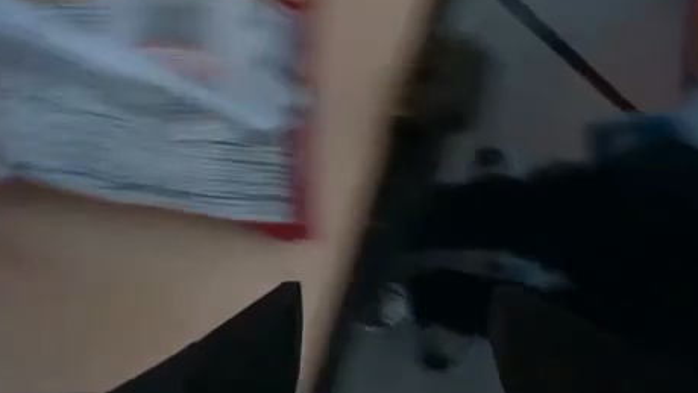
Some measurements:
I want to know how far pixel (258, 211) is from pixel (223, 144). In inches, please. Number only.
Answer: 1.4
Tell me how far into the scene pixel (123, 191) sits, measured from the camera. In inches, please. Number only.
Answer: 7.5
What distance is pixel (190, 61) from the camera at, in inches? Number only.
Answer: 8.2
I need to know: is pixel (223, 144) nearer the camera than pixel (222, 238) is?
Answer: Yes.
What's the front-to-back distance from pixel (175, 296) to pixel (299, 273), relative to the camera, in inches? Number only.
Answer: 1.4
